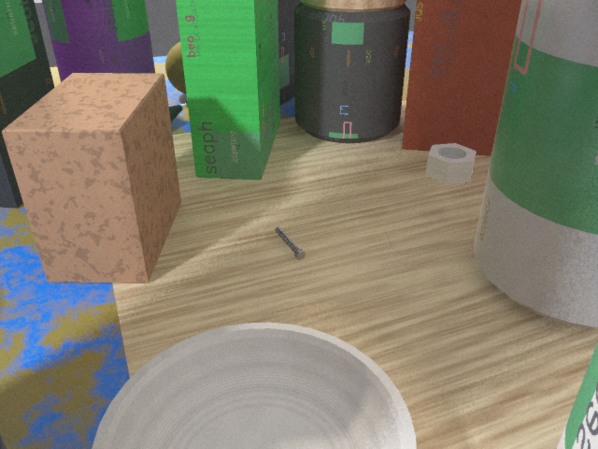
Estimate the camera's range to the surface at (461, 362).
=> 20.4 cm
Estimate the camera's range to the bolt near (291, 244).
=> 26.3 cm
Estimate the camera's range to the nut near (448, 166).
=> 31.5 cm
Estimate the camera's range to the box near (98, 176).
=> 21.6 cm
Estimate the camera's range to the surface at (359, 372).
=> 17.7 cm
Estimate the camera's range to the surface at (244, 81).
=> 29.5 cm
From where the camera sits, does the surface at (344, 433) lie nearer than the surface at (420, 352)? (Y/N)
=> Y
